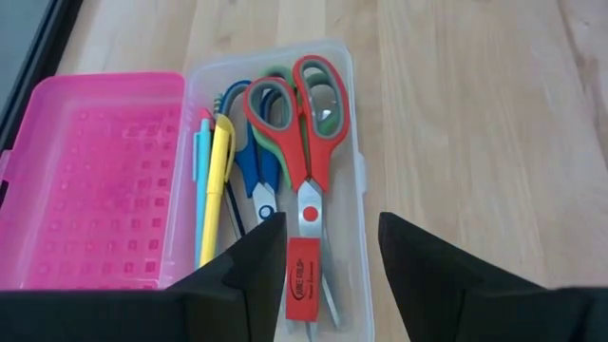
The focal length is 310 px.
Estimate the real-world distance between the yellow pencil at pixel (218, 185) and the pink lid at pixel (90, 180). 12.6 cm
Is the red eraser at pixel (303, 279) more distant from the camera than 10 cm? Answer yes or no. Yes
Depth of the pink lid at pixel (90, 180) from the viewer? 26.1 cm
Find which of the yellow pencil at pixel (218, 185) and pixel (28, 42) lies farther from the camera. Pixel (28, 42)
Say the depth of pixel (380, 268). 20.2 cm
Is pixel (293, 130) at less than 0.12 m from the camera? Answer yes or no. No
